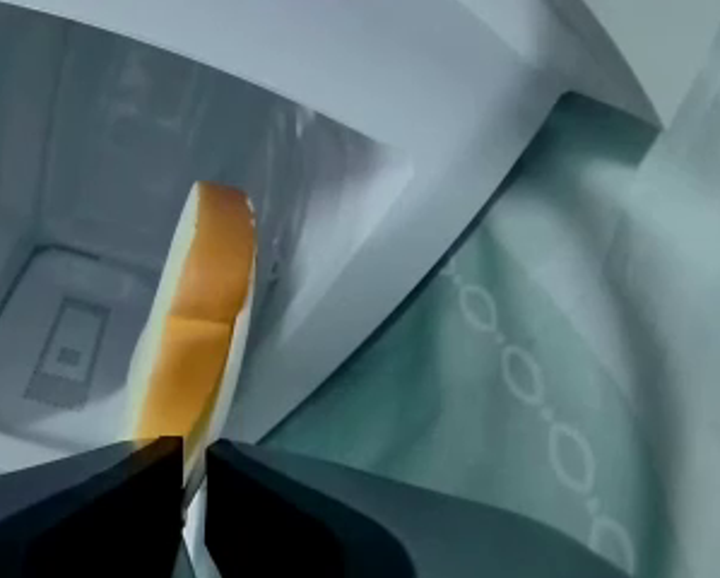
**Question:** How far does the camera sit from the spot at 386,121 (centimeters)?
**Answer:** 9.4 cm or so.

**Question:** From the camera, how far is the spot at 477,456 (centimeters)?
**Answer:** Looks like 11.8 cm.

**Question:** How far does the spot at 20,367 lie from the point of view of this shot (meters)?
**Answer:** Roughly 0.220 m.

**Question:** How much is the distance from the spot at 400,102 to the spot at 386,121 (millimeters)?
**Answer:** Best guess: 6 mm.

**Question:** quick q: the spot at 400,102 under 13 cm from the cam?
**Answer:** yes

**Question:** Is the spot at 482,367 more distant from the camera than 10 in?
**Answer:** no

